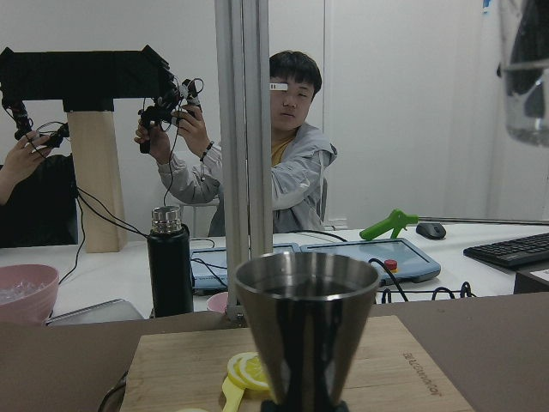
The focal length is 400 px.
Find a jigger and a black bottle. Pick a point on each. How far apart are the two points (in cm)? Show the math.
Jigger: at (307, 300), depth ≈ 13.4 cm
Black bottle: at (168, 238), depth ≈ 67.5 cm
Offset in the image plane ≈ 19.2 cm
Depth offset = 67.5 − 13.4 = 54.1 cm
Distance = √(offset in the image plane² + depth offset²) = √(19.2² + 54.1²) = 57.4 cm
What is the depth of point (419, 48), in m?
2.424
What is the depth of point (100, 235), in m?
1.127
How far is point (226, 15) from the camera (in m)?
0.464
